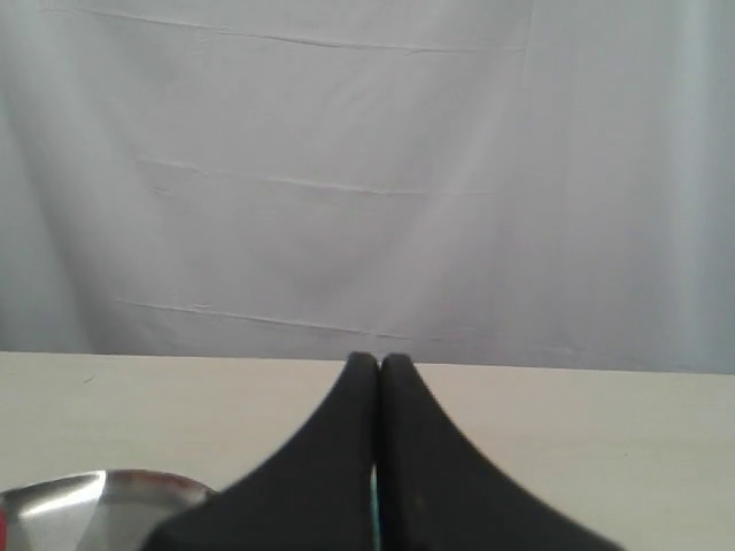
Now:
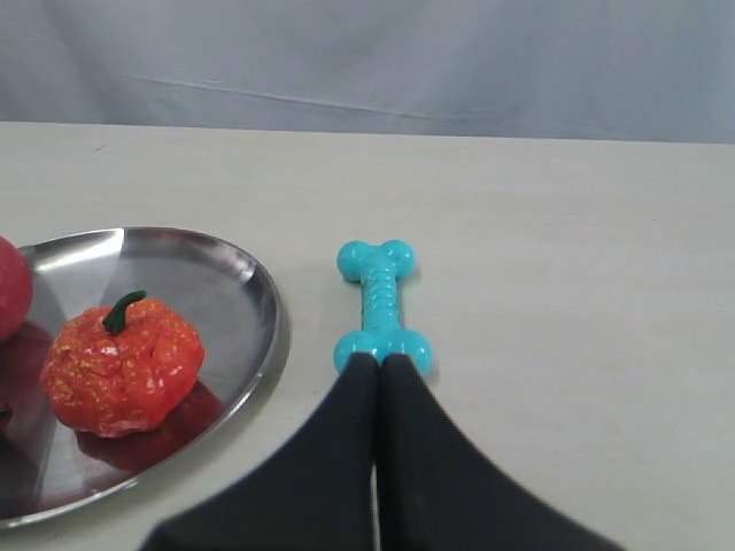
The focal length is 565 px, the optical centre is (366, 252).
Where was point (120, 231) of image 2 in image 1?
[102, 474]
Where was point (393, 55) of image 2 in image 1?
[372, 283]
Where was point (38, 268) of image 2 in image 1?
[15, 515]
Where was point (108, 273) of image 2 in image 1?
[84, 522]
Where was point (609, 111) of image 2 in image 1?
[573, 333]
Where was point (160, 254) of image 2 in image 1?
[139, 499]
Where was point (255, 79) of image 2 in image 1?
[244, 304]
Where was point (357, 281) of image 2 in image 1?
hidden
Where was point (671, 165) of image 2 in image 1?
[634, 393]
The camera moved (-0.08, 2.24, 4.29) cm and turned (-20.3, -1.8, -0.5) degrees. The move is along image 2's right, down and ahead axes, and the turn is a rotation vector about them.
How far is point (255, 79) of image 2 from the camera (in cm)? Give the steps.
In image 1: (244, 304)
Lens distortion: small
With the camera's turn undone = (244, 304) rotated by (20.3, 1.8, 0.5) degrees = (260, 99)
Shift in y = 99 - 79 = 20 px
Pixels from centre = 99 - 252 = -153 px
Depth = (focal length * move down - pixels from centre * move ahead) / shift = (565 * 2.24 - (-153) * 4.29) / 20 = (1265.6 - (-656.37)) / 20 = 1921.97 / 20 = 96.1 cm
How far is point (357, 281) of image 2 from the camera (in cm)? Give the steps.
In image 1: hidden, so can't triangulate
Estimated depth ~ 43.8 cm
